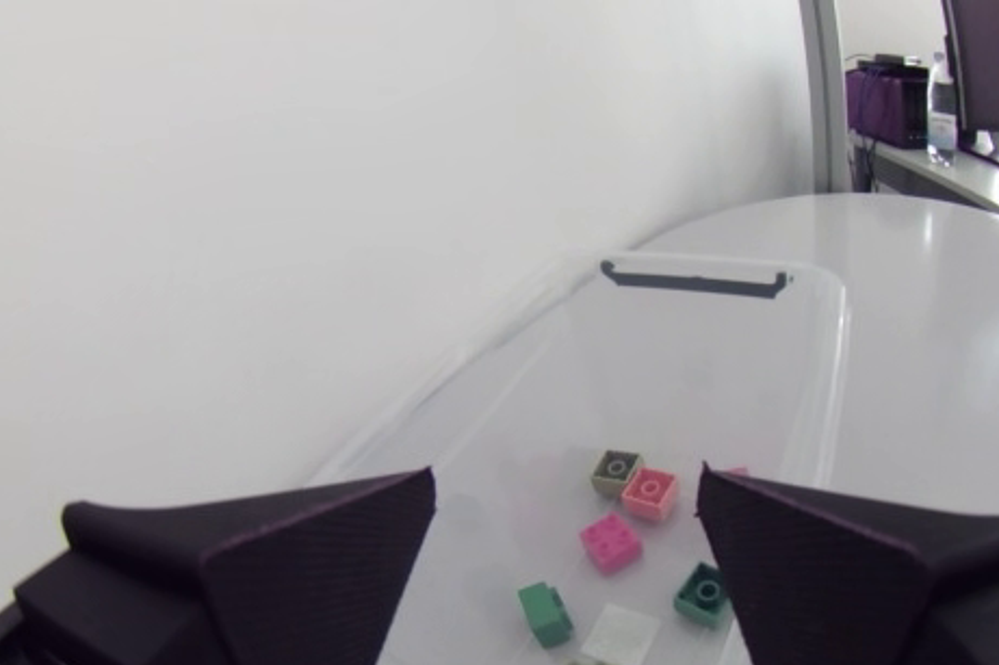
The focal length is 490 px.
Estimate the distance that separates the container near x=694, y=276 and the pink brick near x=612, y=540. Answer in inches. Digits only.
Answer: 7.2
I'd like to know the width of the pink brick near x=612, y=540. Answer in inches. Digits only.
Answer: 1.4
